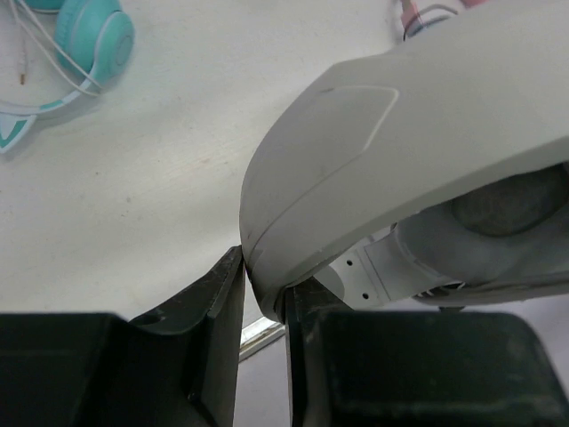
How far does the broad headband seen at (418, 124) lie from the point of view of this shot? Answer in cm. Round it.
Answer:
About 8 centimetres
How far does pixel (230, 255) lie from the point of view of this shot? Answer in cm. Round it.
Answer:
About 13 centimetres
How far does pixel (32, 106) lie from the point of view of this shot? Answer in cm. Round it.
Answer:
About 38 centimetres
How far does pixel (16, 106) lie from the point of view of this shot? Answer in cm. Round it.
Answer:
About 35 centimetres
